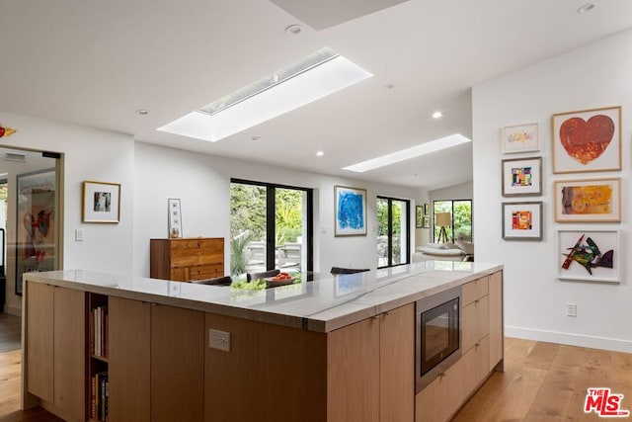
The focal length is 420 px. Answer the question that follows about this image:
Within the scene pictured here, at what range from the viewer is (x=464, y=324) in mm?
2604

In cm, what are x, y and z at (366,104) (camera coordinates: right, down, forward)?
(58, -122, 485)

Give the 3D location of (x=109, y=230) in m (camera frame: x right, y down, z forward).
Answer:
(-2.26, 0.22, 4.64)

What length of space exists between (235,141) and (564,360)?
14.3ft

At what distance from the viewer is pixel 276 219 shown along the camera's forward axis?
7.57 metres

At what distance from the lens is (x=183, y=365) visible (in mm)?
1790

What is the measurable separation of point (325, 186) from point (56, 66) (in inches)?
231

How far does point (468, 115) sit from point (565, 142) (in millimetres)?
1718

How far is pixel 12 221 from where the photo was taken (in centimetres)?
439

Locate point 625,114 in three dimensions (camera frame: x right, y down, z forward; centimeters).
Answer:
(292, -91, 399)

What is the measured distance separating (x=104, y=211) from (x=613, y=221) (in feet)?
16.9

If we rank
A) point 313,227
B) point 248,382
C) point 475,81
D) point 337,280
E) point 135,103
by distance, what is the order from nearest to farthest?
point 248,382 → point 337,280 → point 135,103 → point 475,81 → point 313,227

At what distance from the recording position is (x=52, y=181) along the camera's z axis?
4.34 m

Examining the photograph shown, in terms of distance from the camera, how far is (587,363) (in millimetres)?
3652

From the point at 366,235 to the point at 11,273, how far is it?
692 cm

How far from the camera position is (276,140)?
578 centimetres

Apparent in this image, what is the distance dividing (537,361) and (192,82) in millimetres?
3853

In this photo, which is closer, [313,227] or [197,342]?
[197,342]

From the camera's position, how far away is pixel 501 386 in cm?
308

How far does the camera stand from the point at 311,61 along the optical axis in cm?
433

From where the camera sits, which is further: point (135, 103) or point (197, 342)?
point (135, 103)

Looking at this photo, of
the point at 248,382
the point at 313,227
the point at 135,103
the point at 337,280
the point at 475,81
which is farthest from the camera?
the point at 313,227

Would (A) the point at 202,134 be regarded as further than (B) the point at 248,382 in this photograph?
Yes
